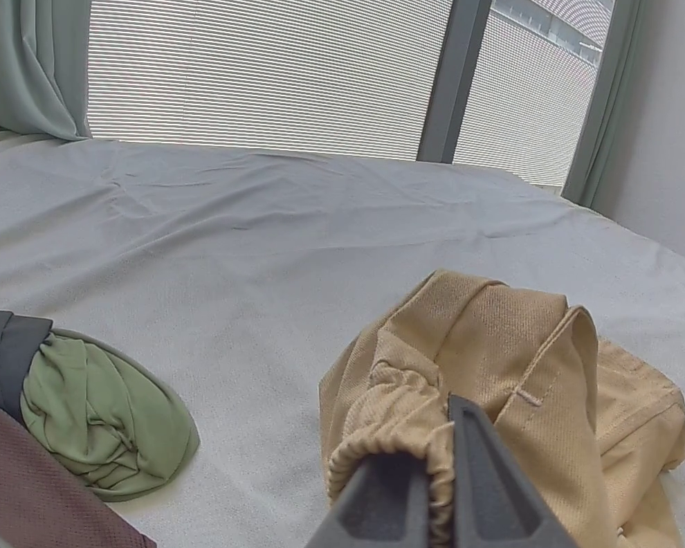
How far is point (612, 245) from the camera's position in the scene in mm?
774

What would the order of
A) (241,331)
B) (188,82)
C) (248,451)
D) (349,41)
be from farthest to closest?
1. (349,41)
2. (188,82)
3. (241,331)
4. (248,451)

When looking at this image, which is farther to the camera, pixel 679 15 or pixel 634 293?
pixel 679 15

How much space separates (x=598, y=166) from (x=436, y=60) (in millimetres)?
1144

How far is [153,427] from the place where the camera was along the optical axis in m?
0.235

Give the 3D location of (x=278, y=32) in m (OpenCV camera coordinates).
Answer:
(-0.247, -0.774, 1.034)

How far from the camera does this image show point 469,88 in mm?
1265

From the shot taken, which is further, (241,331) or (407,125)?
(407,125)

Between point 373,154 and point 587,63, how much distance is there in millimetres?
1394

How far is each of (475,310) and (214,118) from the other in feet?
3.968

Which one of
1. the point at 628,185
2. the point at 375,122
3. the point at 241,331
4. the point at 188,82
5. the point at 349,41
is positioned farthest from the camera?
the point at 628,185

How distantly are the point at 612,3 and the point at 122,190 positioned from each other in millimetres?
2379

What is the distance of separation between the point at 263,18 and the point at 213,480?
1221mm

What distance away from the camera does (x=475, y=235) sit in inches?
27.48

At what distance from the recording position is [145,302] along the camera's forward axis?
382mm

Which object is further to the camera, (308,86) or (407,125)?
(407,125)

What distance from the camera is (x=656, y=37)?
117.4 cm

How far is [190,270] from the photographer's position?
44.7 centimetres

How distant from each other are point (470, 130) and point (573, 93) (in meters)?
0.803

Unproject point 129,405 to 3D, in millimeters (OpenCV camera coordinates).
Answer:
(-150, 93, 237)

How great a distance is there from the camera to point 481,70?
1.281m

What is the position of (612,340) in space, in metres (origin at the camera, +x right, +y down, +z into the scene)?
(0.366, 0.108, 0.408)

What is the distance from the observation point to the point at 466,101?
1298mm
